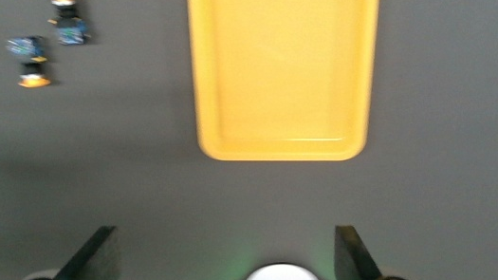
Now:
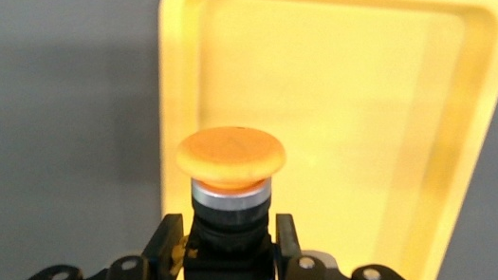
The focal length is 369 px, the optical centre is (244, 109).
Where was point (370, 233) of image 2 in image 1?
[323, 102]
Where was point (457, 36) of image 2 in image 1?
out of view
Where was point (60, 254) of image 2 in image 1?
[136, 133]
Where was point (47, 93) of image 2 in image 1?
[127, 28]
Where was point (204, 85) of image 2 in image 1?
[213, 14]
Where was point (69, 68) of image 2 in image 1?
[139, 12]
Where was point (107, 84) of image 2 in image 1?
[160, 19]
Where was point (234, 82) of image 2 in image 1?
[230, 11]
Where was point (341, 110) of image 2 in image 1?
[293, 22]
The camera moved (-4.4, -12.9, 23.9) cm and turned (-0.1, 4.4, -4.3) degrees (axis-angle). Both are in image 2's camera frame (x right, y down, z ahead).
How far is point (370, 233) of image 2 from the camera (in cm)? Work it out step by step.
Same point in image 1: (323, 102)
Lens distortion: small
Corrected for the turn = (323, 102) rotated by (0.1, -4.4, 4.3) degrees = (294, 106)
Parallax in y = 106 − 233 = -127 px
Pixels from centre = 106 − 109 = -3 px
Depth = (focal length × move down − pixels from centre × move ahead) / parallax = (369 × (-12.9) − (-3) × 23.9) / (-127) = (-4760.1 − (-71.7)) / (-127) = -4688.4 / (-127) = 36.9 cm
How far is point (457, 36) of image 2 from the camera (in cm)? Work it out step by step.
Same point in image 1: out of view, so can't triangulate
Depth by eye ≈ 29.8 cm
